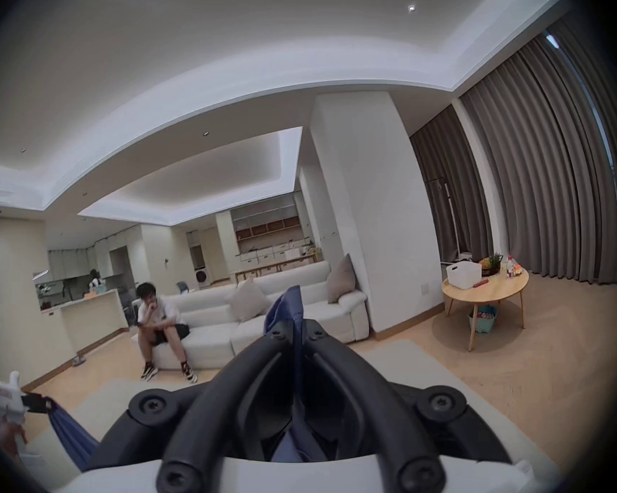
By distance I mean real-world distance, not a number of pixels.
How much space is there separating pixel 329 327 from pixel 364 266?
0.640 m

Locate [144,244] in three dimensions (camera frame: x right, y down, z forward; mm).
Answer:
(-3995, 7, 3893)

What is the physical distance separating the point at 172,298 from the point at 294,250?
2333 millimetres

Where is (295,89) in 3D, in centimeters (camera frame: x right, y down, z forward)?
(-8.7, -136.0, 142.1)

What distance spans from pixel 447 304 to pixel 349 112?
208.9 cm

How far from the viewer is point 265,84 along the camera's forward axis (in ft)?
4.517

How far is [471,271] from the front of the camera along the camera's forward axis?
49.84 inches

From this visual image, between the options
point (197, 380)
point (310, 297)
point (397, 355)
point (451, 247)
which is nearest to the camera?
point (397, 355)

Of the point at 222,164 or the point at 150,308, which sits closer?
the point at 150,308

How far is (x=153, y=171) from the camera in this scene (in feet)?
6.310

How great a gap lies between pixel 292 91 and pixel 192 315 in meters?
2.726

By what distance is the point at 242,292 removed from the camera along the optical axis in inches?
87.19

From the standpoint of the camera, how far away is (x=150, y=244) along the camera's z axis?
414.5 centimetres

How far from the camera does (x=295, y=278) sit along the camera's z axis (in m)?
2.371

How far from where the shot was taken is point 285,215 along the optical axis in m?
5.024

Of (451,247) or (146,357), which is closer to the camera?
(146,357)

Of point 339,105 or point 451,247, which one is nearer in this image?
point 339,105

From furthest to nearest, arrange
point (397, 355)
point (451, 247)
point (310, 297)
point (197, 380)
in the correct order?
1. point (451, 247)
2. point (310, 297)
3. point (197, 380)
4. point (397, 355)

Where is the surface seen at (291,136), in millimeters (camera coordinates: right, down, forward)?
(-228, -1561, 2619)

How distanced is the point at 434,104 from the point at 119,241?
23.522 ft

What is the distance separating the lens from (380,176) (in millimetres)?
1655

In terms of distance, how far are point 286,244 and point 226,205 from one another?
1.815m

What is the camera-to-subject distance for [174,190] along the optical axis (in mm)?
3470
